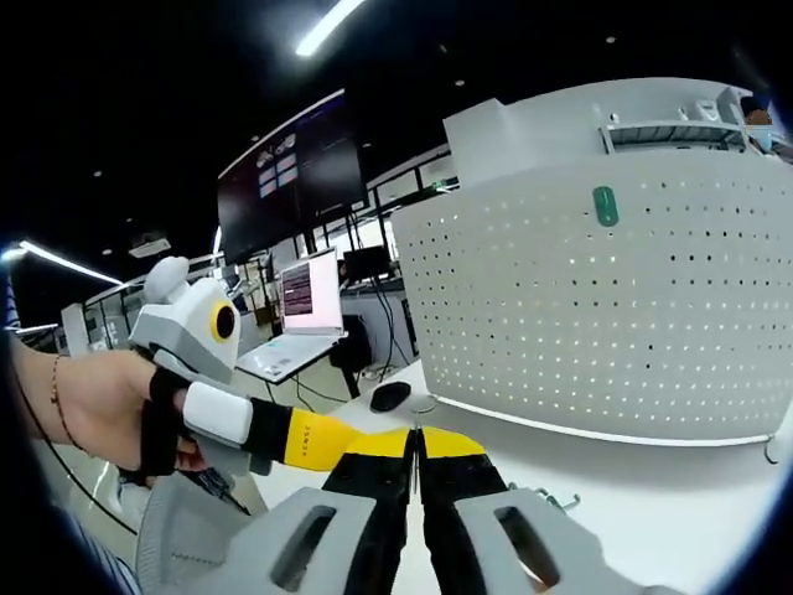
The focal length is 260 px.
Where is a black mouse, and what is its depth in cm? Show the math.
Location: (389, 396)
Opposite edges: (372, 397), (407, 397)
Apparent span = 407 - 372 = 35 px
Real span ~ 7.5 cm
Depth = focal length * real span / apparent span = 260 * 7.5 / 35 = 55.7 cm
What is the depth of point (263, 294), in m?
4.209
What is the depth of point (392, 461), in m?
0.074
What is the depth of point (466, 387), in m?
0.441
